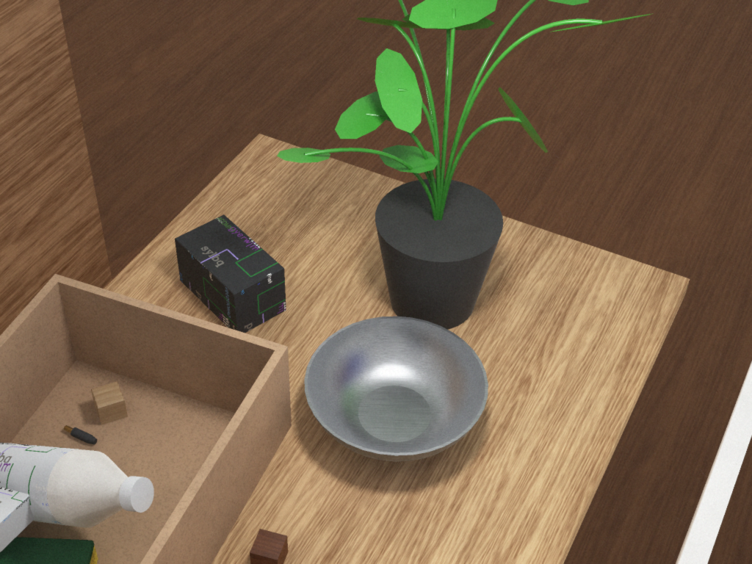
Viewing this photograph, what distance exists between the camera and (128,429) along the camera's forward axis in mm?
1155

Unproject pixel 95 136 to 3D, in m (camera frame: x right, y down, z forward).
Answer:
(-0.762, -0.397, 3.075)

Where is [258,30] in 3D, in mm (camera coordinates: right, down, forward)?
(-361, -775, 3484)

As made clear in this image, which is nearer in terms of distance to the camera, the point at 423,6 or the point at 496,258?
the point at 423,6

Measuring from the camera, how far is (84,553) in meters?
1.015

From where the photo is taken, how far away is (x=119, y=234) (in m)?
2.788

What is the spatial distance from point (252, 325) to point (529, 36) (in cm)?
45.0

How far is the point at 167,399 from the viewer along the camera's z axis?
1185 millimetres

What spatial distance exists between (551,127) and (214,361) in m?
2.187

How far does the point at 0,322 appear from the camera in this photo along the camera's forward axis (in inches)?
66.74

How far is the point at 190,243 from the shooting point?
1.266m

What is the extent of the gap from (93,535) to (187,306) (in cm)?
31.3

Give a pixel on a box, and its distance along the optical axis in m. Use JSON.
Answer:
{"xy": [231, 274], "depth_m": 1.232}

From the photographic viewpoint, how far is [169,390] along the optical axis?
1.192 m

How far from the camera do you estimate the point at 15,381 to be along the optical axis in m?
1.117

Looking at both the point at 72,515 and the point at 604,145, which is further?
the point at 604,145

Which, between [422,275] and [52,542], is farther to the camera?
[422,275]

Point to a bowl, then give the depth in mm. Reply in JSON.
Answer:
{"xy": [396, 388], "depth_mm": 1202}

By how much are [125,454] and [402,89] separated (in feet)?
1.493
